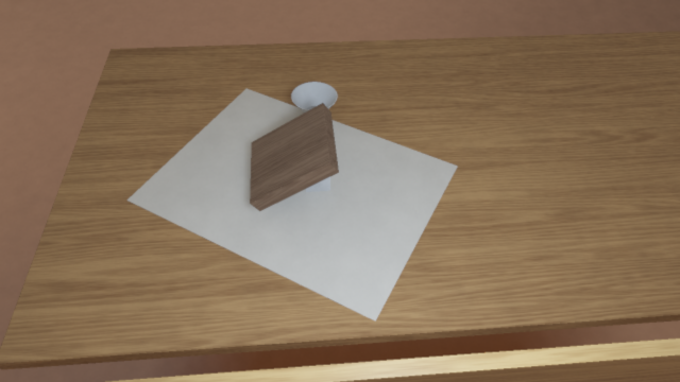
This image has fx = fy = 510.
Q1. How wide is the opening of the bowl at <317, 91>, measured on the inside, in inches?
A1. around 4 inches

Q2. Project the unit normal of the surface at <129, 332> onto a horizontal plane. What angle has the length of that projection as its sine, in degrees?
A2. around 0 deg

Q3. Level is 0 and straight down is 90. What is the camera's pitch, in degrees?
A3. around 49 deg

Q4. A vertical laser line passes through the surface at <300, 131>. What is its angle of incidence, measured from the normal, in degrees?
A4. around 33 deg

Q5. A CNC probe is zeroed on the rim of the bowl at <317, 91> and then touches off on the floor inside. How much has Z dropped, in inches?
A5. around 2 inches

